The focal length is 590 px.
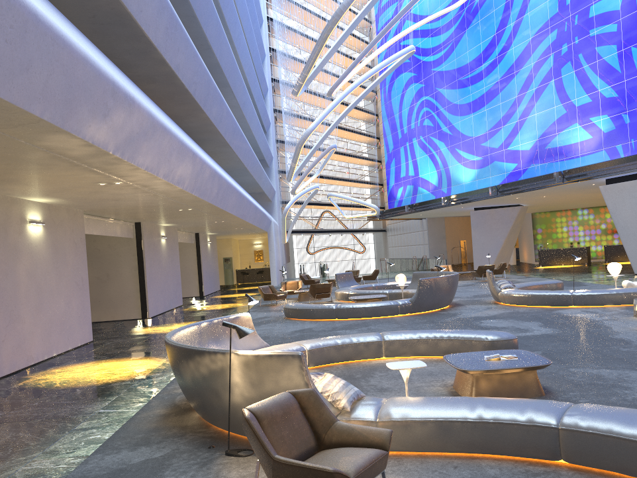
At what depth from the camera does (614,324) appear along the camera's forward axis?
11871 mm

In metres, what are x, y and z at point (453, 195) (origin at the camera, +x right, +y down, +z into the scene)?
(7.89, -2.53, 34.46)

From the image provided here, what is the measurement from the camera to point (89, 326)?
15.2m

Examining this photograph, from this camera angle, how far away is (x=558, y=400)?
6.68m

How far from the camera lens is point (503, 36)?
3185 centimetres

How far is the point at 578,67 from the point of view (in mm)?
26828

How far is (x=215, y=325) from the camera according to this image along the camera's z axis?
352 inches

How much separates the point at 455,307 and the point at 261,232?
22.0m

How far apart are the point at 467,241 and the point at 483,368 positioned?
48.9 metres

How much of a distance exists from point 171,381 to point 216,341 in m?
1.17

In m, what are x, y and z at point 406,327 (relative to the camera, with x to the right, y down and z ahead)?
(2.07, 2.07, 13.67)

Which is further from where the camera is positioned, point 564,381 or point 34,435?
point 564,381

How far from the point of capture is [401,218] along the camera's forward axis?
48.0 m

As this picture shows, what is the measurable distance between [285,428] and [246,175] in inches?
1207

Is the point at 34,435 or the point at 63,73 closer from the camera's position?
the point at 63,73

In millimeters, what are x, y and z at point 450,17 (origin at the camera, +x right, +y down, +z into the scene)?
(8170, -13686, 36721)

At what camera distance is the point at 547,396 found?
6851mm

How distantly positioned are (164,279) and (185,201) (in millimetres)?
8915

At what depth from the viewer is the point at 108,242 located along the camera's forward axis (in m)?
20.8

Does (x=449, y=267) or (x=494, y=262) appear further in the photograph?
(x=494, y=262)

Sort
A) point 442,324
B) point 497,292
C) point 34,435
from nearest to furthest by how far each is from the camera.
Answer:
1. point 34,435
2. point 442,324
3. point 497,292

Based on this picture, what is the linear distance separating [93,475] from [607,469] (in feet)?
14.4

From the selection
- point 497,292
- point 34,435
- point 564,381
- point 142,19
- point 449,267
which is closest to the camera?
point 34,435
